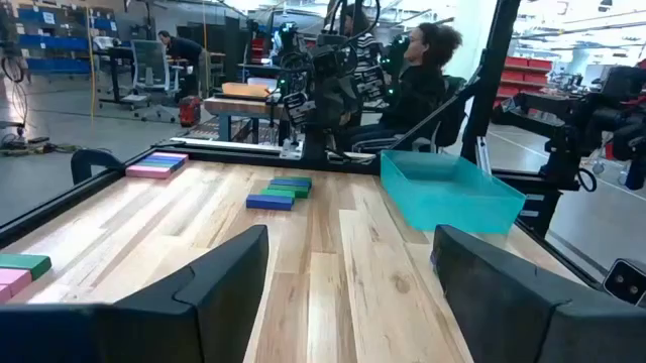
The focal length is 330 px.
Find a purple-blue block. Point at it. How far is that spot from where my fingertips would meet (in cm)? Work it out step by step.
Where the fingertips would meet: pixel (355, 241), depth: about 11.0 cm
Purple-blue block: pixel (265, 202), depth: about 54.9 cm
Forward = object depth - fingertip depth = 54.9 - 11.0 = 43.9 cm
Right of the fingertips: about -10.9 cm
Down from the fingertips: about 1.1 cm
Straight-line distance = sqrt(forward^2 + right^2 + down^2) = sqrt(43.9^2 + (-10.9)^2 + 1.1^2) = 45.2 cm
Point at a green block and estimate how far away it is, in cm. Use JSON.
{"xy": [32, 262], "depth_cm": 34.1}
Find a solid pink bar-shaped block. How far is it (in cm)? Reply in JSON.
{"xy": [18, 276], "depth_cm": 32.0}
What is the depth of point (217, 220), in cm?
49.6
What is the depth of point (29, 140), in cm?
322.4
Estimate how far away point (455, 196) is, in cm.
49.5
